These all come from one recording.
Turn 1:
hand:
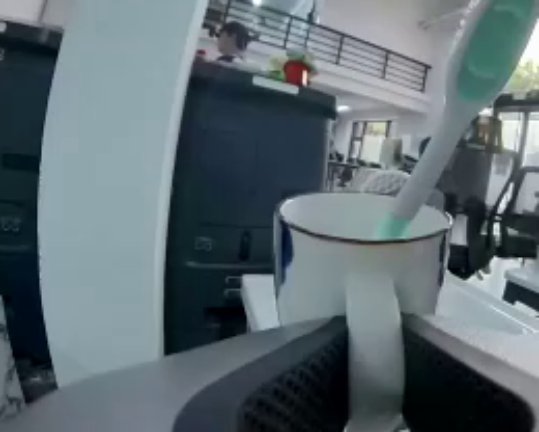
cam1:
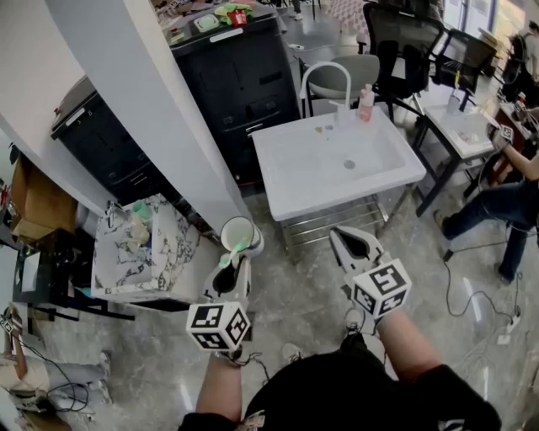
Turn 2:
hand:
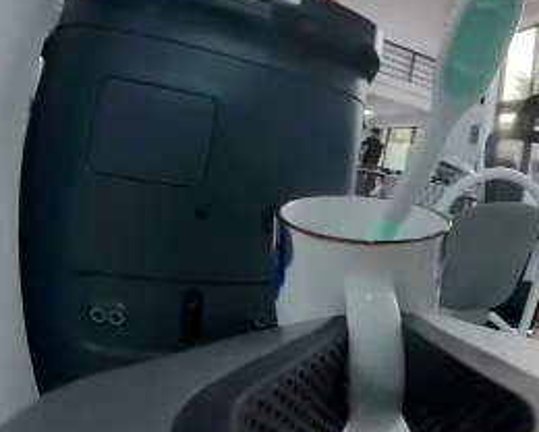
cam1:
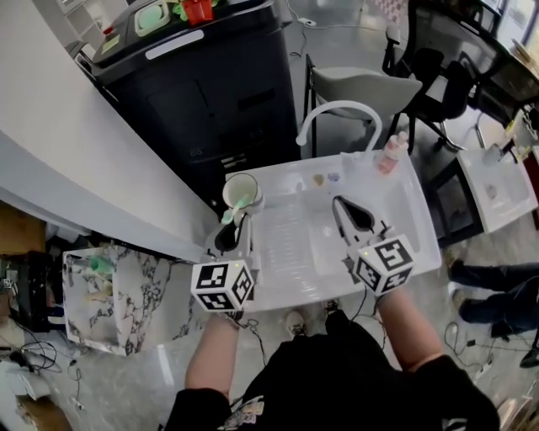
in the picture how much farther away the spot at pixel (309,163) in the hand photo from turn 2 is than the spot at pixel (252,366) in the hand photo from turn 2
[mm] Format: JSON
{"value_mm": 386}
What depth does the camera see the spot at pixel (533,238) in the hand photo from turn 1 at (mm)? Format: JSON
{"value_mm": 1483}
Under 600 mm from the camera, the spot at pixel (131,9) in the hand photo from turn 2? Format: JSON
{"value": true}
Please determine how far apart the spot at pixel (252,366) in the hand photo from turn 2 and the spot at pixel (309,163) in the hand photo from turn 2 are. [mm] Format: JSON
{"value_mm": 409}
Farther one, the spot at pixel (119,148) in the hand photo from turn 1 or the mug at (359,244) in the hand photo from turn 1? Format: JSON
{"value": "spot at pixel (119,148) in the hand photo from turn 1"}
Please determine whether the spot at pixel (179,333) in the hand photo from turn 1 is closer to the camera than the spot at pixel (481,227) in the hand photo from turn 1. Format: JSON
{"value": true}
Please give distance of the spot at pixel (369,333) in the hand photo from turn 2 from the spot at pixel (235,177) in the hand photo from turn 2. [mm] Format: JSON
{"value_mm": 364}
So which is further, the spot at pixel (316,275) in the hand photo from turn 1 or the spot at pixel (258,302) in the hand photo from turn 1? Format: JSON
{"value": "spot at pixel (258,302) in the hand photo from turn 1"}
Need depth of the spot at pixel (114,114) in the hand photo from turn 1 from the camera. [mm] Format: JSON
{"value_mm": 511}
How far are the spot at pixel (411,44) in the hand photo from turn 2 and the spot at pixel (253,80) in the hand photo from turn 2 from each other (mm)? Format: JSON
{"value_mm": 6364}
